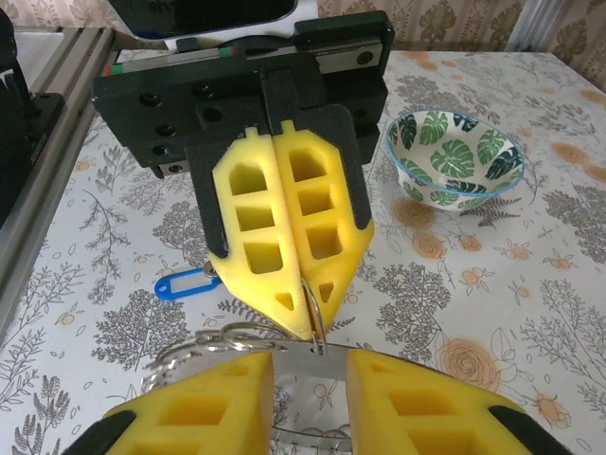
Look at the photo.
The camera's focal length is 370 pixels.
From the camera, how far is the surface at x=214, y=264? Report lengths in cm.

10.9

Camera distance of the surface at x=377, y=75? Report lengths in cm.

14.7

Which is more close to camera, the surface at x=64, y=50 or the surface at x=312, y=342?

surface at x=312, y=342

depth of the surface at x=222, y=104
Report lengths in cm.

12.0

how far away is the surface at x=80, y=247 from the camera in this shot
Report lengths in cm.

29.6

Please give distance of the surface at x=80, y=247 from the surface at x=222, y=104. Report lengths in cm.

24.1

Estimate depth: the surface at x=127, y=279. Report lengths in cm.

27.9

